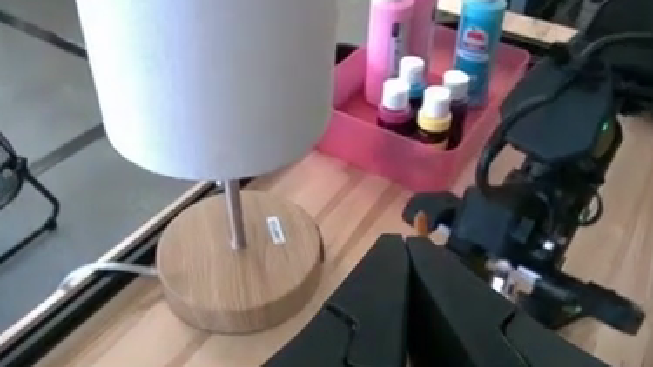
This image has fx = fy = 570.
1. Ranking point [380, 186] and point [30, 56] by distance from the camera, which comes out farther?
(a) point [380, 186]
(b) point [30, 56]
(b) point [30, 56]
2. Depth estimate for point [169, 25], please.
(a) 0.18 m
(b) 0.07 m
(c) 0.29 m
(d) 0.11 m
(c) 0.29 m
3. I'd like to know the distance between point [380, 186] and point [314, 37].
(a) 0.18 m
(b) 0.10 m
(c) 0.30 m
(c) 0.30 m
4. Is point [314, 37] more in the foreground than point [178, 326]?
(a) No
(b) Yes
(b) Yes
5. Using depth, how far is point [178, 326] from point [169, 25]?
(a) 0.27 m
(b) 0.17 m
(a) 0.27 m
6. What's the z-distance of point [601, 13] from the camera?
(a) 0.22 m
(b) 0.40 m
(b) 0.40 m
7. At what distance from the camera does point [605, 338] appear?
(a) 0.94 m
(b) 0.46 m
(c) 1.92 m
(b) 0.46 m
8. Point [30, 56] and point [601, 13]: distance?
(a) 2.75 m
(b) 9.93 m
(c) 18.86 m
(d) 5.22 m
(a) 2.75 m
